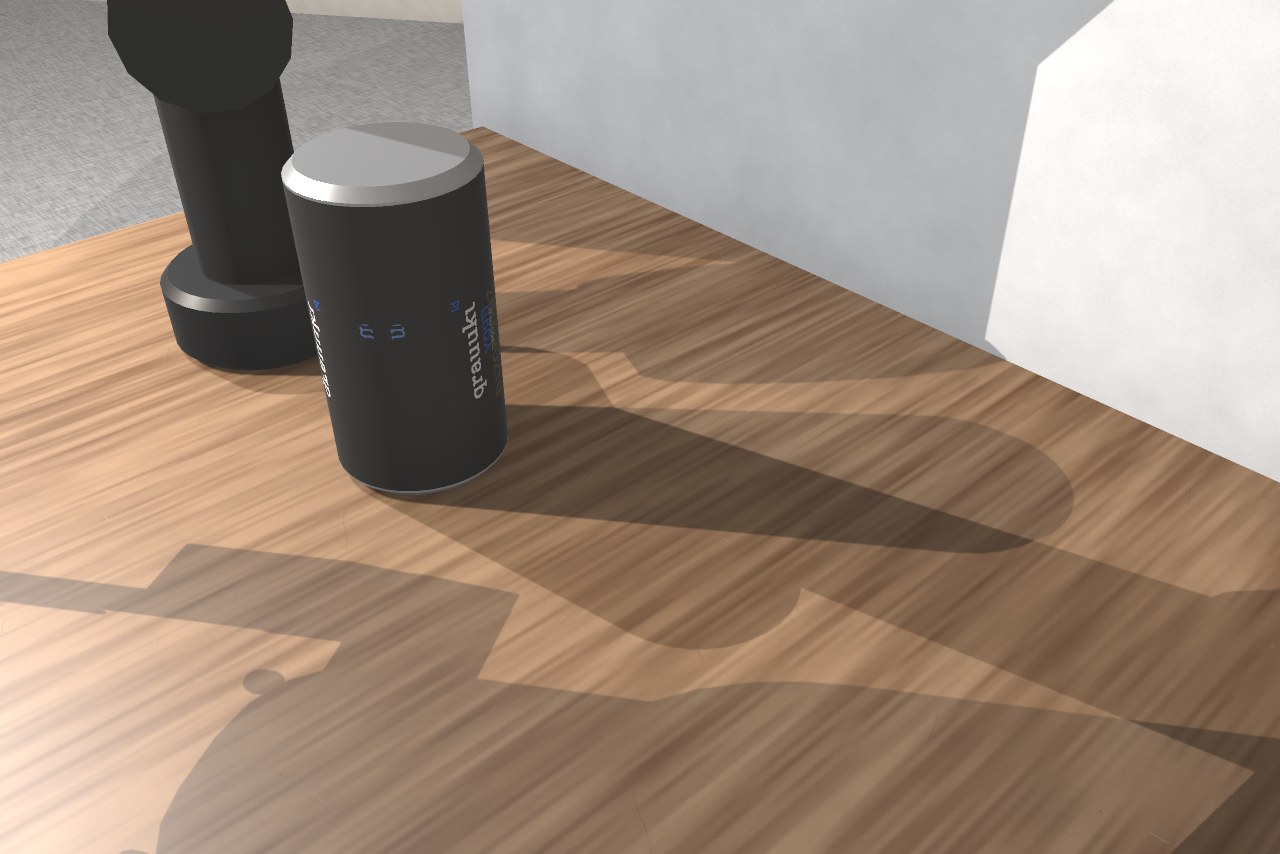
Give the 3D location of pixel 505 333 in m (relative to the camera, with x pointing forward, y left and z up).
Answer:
(0.502, 0.063, 0.043)

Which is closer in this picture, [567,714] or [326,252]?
[567,714]

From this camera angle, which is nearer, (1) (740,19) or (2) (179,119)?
(2) (179,119)

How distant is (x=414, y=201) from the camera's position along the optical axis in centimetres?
33.6

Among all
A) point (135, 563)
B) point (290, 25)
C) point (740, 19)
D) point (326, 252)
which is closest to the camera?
point (326, 252)

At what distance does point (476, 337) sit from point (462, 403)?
0.025 m

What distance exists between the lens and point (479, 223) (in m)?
0.362

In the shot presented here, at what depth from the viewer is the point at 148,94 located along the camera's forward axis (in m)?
2.891

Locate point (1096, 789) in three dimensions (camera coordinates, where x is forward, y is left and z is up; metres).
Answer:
(0.297, -0.126, -0.100)

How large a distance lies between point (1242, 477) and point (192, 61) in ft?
1.397

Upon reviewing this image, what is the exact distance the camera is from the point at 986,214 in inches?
18.10

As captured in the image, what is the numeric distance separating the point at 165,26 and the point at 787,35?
26.8cm

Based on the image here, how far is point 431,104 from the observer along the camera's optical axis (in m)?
2.820

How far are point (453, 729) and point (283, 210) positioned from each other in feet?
0.823

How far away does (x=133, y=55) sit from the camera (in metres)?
0.394

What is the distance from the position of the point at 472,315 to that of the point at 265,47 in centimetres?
13.9

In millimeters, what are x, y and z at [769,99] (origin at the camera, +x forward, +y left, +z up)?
(527, -63, 160)

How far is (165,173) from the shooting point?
243.9cm

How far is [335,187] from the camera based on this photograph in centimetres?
33.5

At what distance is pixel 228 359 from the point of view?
46.8 centimetres

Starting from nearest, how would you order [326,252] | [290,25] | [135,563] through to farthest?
[326,252] → [135,563] → [290,25]

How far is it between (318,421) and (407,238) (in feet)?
0.429

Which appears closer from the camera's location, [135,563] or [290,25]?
[135,563]
